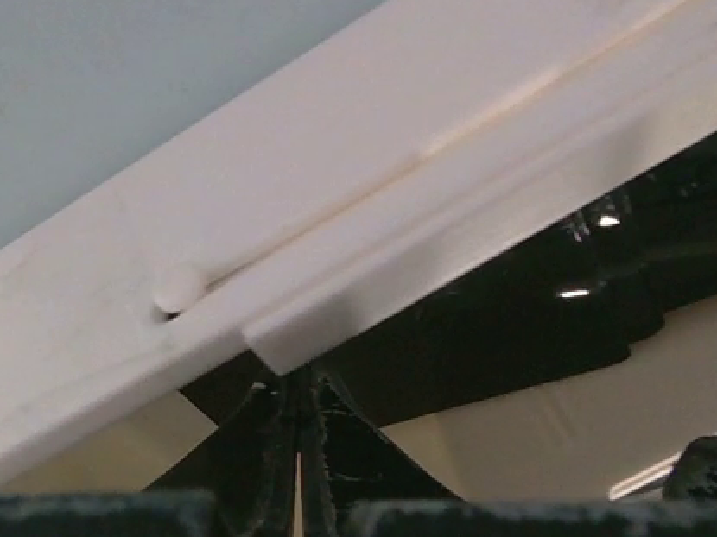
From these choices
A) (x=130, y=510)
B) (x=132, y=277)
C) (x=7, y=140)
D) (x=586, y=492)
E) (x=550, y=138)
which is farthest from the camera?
(x=586, y=492)

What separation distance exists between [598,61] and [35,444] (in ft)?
0.243

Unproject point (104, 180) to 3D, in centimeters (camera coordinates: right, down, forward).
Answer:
(-4.4, -1.5, 12.6)

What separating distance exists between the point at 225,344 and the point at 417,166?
29mm

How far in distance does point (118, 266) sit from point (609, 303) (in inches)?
3.66

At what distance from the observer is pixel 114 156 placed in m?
0.124

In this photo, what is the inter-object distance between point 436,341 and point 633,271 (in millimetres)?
39

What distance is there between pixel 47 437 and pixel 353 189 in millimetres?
44

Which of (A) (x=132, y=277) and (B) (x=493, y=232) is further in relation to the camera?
(A) (x=132, y=277)

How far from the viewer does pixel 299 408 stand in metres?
0.108

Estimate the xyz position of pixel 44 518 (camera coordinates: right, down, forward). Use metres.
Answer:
(-0.014, 0.011, 0.033)

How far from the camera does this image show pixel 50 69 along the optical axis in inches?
4.44

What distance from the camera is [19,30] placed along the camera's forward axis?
0.355ft

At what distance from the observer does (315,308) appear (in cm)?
7.4

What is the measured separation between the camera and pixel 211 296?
8.4 centimetres

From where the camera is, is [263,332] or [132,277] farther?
[132,277]

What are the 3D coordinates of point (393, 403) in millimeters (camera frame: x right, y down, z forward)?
(7, 28, 156)

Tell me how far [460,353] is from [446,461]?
24 millimetres

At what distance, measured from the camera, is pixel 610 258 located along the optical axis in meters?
0.142

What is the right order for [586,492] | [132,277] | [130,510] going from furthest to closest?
[586,492] > [132,277] > [130,510]

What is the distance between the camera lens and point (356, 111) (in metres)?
0.098

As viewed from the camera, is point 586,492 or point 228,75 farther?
point 586,492

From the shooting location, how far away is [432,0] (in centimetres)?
11.1
